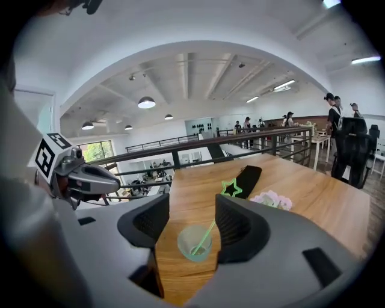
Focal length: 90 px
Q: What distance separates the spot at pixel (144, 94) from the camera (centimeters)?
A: 373.5
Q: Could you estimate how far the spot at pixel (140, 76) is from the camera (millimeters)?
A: 2510
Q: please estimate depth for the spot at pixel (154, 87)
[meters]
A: 3.286
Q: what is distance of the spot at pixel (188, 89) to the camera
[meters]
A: 4.472
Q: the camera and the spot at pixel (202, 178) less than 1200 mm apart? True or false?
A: True
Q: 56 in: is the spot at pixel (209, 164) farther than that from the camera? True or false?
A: False
